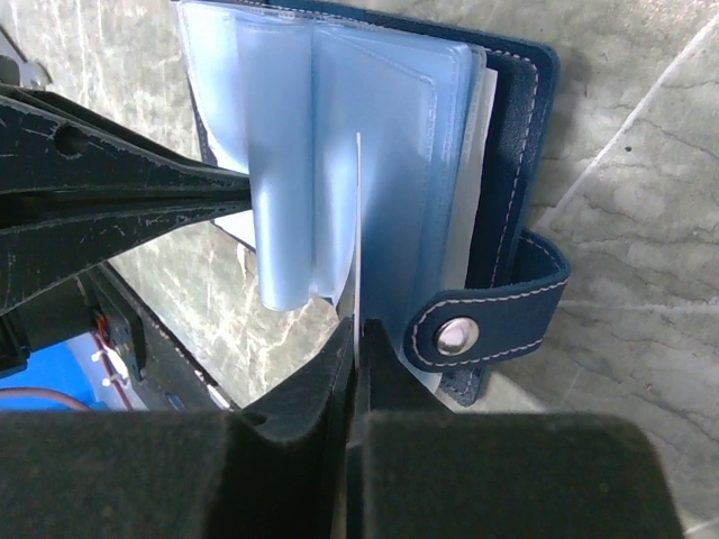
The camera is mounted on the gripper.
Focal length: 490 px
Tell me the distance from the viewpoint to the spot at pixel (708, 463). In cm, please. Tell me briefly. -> Its depth is about 10.5 cm.
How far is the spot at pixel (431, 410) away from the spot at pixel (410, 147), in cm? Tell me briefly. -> Around 6.5 cm.
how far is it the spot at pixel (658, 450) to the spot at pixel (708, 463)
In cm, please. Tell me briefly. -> About 1.0 cm.
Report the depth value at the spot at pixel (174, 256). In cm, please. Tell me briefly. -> 30.2 cm from the camera.
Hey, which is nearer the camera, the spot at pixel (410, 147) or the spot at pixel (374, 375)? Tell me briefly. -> The closer one is the spot at pixel (374, 375).
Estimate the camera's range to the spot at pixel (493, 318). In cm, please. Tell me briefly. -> The depth is 10.3 cm.
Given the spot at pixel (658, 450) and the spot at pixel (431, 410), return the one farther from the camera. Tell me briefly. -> It's the spot at pixel (658, 450).
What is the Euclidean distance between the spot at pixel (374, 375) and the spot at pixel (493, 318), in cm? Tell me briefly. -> They're about 2.9 cm apart.
